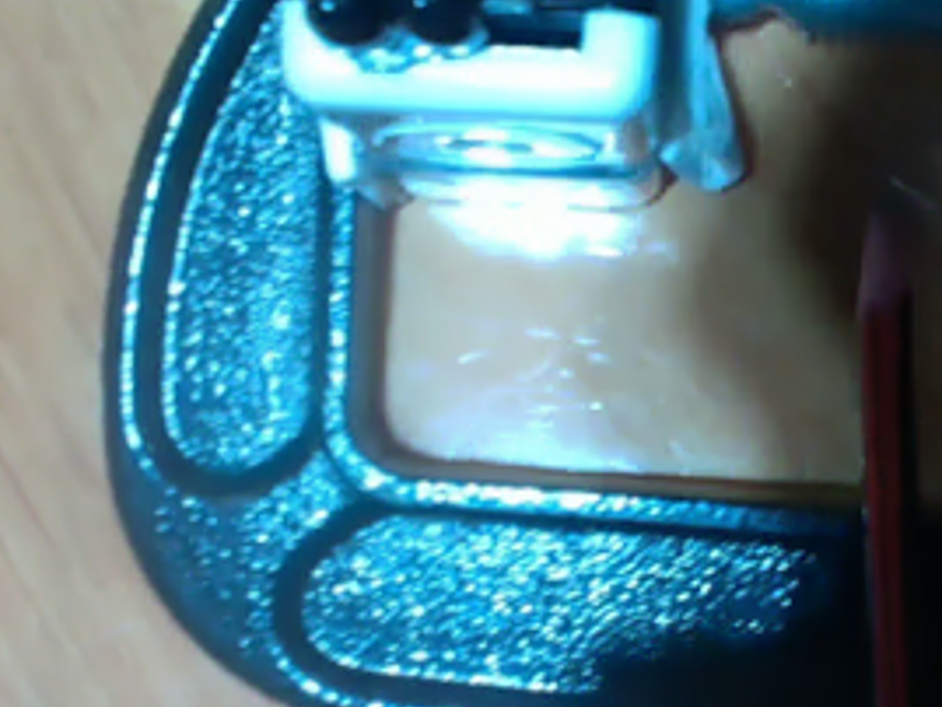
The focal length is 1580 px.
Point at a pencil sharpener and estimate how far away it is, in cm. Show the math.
Location: (474, 19)
Edges: (278, 15), (656, 15)
Apparent size = 656 - 278 = 378 px
Actual size ~ 4.4 cm
Distance = focal length * actual size / apparent size = 1580 * 4.4 / 378 = 18.4 cm
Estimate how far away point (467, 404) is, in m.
0.270
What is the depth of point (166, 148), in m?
0.252
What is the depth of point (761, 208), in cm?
26.8
